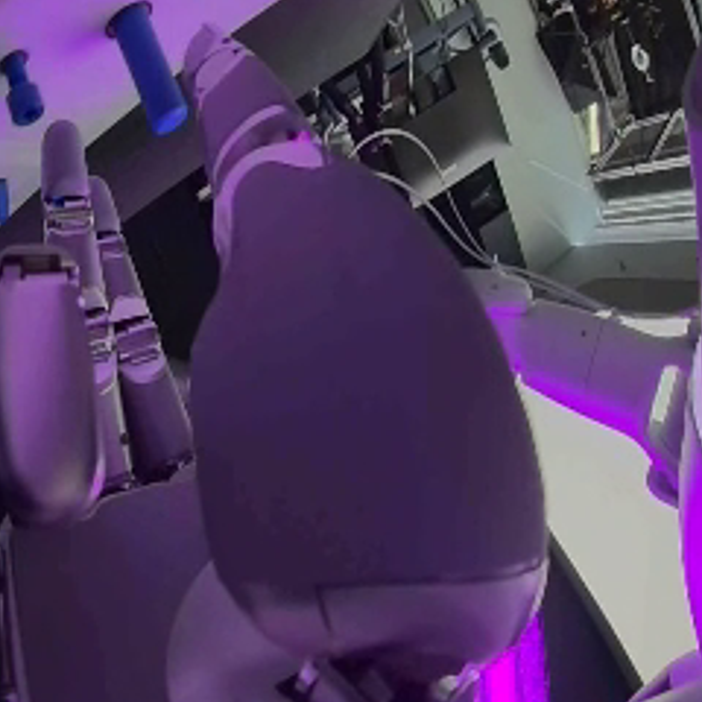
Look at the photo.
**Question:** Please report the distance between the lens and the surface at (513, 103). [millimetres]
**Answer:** 2684

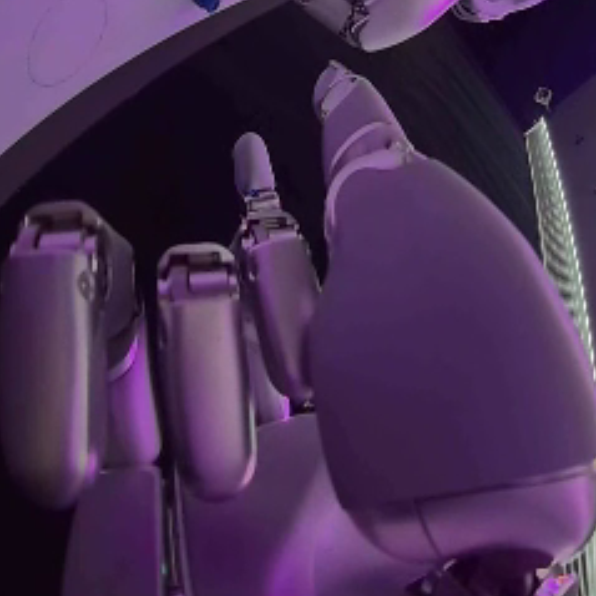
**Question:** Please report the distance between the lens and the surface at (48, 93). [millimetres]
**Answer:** 189

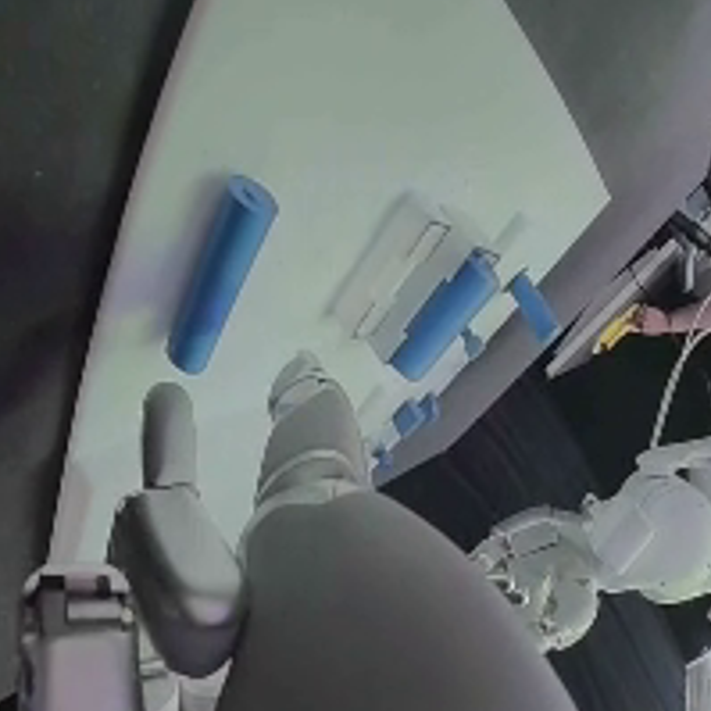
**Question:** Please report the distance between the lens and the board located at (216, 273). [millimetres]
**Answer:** 122

